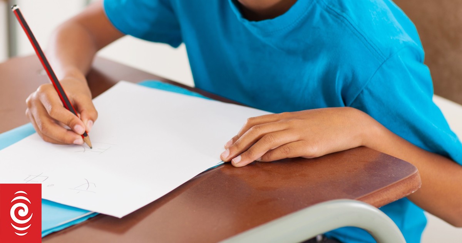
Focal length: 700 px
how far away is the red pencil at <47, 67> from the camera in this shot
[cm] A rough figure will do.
72 centimetres
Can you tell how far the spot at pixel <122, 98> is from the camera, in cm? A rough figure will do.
83 centimetres
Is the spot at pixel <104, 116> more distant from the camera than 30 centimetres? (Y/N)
Y
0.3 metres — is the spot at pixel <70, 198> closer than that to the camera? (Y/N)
N
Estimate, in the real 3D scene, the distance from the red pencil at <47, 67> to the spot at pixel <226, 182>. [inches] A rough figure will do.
9 inches
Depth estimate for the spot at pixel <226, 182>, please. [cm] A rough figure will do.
65 centimetres
